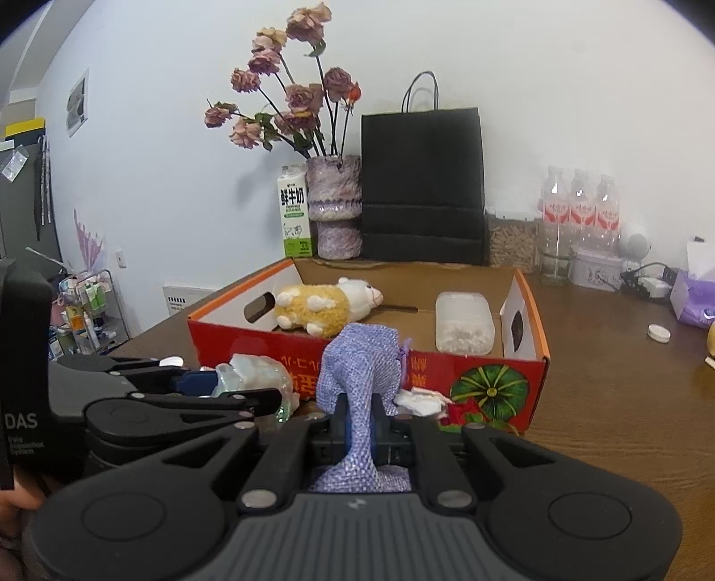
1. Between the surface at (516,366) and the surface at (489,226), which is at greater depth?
The more distant is the surface at (489,226).
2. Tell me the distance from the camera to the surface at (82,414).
4.2 inches.
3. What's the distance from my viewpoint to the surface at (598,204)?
Maybe 21.1 inches.
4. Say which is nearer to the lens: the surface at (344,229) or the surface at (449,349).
the surface at (449,349)
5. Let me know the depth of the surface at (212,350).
Depth: 12.2 inches.
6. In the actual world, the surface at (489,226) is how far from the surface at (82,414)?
Best guess: 26.0 inches.
